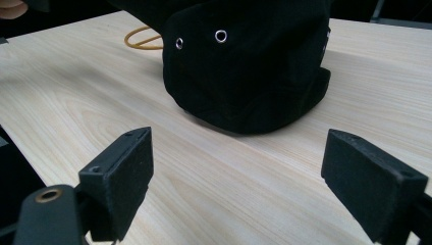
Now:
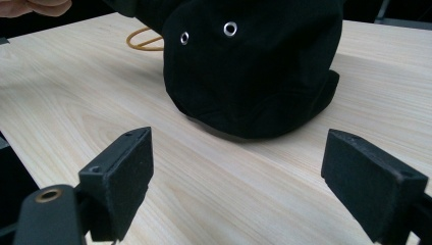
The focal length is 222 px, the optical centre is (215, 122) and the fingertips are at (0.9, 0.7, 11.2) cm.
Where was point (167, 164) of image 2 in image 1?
[164, 156]
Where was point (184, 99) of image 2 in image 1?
[182, 98]
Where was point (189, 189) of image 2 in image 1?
[185, 178]
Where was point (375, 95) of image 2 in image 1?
[365, 90]
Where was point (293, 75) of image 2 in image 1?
[282, 74]
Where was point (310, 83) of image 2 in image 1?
[298, 81]
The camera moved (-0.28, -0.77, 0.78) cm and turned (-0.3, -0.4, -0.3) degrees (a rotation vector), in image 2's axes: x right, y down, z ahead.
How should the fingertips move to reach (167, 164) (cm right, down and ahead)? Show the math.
In image 1: (164, 156)
Lens distortion: small
Without the rotation = (164, 156) rotated by (0.3, 0.4, 0.3) degrees = (165, 154)
Parallax in y = 154 - 164 = -10 px
Pixels from centre = 154 - 122 = 32 px
Depth = (focal length · move down - pixels from centre · move ahead) / parallax = (222 · (-0.77) - 32 · 0.78) / (-10) = (-170.94 - 24.96) / (-10) = -195.9 / (-10) = 19.6 cm
Right of the camera = (x - centre x) · depth / focal length = (167 - 215) · 19.6 / 222 = -4.2 cm
Down from the camera = (y - centre y) · depth / focal length = (164 - 122) · 19.6 / 222 = 3.7 cm
From the fingertips = (right, down, depth) - fingertips = (-4.2, 3.7, 19.6) - (0.9, 0.7, 11.2) = (-5.1, 3.0, 8.4) cm
Would closing now pinch that exact spot? no
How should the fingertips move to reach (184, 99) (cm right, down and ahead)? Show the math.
In image 1: (182, 98)
Lens distortion: small
Without the rotation = (182, 98) rotated by (0.3, 0.4, 0.3) degrees = (184, 97)
Parallax in y = 97 - 99 = -2 px, too small to triangulate
Estimated depth ≈ 20.7 cm
Right of the camera = (x - centre x) · depth / focal length = (184 - 215) · 20.7 / 222 = -2.9 cm
Down from the camera = (y - centre y) · depth / focal length = (99 - 122) · 20.7 / 222 = -2.1 cm
From the fingertips = (right, down, depth) - fingertips = (-2.9, -2.1, 20.7) - (0.9, 0.7, 11.2) = (-3.8, -2.8, 9.5) cm
Would closing now pinch that exact spot? no
